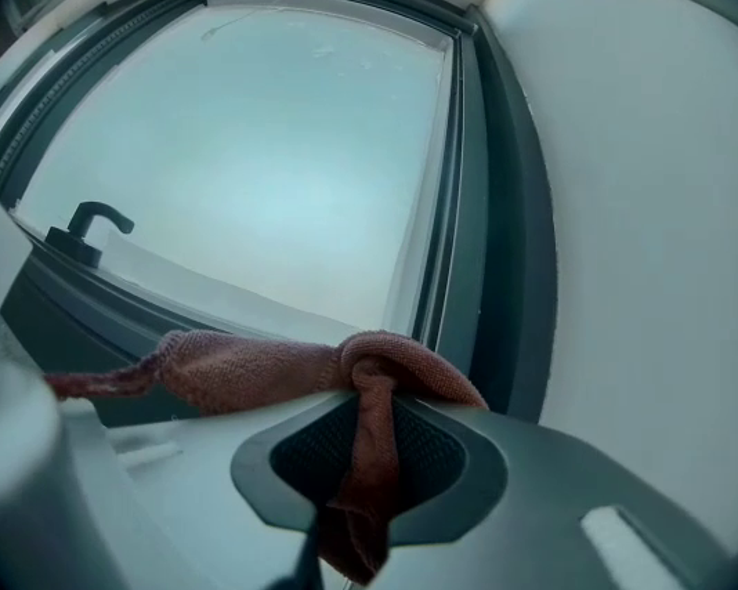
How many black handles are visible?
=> One
Which one's nearer, the spot at (x=530, y=333) or the spot at (x=531, y=125)? Use a full sentence.
=> In the comparison between the spot at (x=530, y=333) and the spot at (x=531, y=125), the closer to the camera is the spot at (x=530, y=333).
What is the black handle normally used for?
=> Opening and closing the window
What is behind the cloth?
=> A window with a dark frame
